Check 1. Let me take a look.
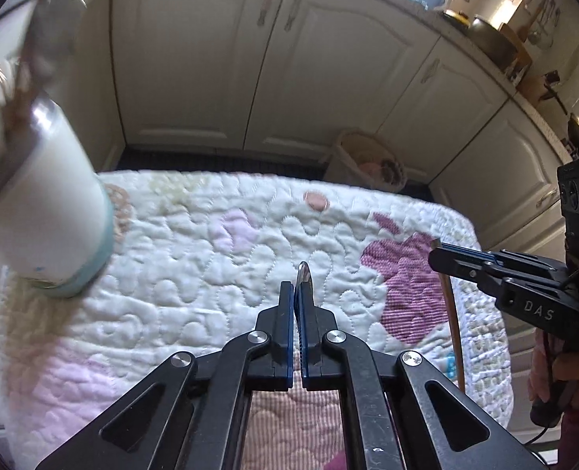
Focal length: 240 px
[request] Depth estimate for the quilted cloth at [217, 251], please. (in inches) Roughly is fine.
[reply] 7 in.
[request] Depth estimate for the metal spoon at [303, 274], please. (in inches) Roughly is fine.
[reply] 5 in.
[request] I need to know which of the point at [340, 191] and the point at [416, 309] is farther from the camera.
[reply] The point at [340, 191].
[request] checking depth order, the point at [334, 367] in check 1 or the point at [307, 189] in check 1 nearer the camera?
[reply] The point at [334, 367] in check 1.
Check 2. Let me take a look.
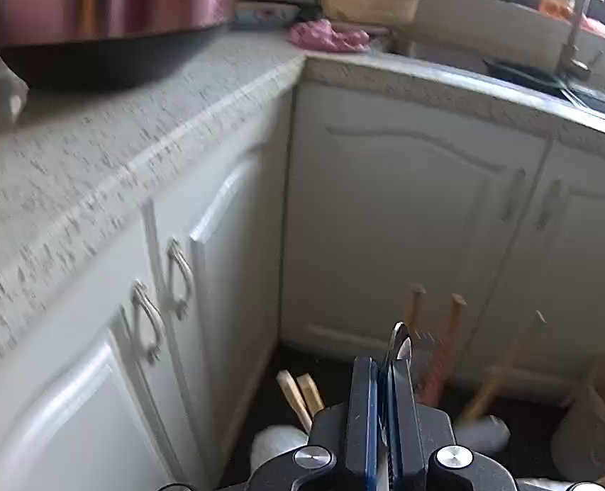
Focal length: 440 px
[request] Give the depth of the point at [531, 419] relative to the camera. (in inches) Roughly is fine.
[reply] 38 in.
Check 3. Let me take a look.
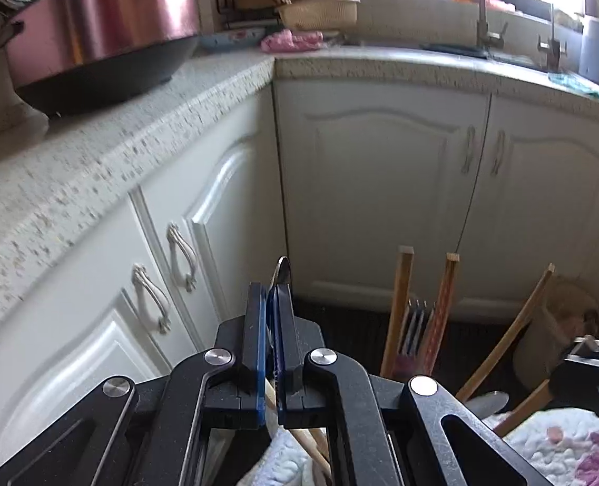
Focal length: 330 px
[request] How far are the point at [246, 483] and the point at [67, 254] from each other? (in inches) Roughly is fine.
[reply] 11 in.
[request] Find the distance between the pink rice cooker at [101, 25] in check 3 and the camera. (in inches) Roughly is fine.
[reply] 11 in.
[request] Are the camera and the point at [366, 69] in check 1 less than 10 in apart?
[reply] Nope.
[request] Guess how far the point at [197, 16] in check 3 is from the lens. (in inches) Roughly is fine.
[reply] 15 in.
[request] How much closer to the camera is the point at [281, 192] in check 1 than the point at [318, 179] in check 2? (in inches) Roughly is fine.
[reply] 24 in.
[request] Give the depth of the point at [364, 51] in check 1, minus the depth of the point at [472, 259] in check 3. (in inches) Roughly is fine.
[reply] -10 in.
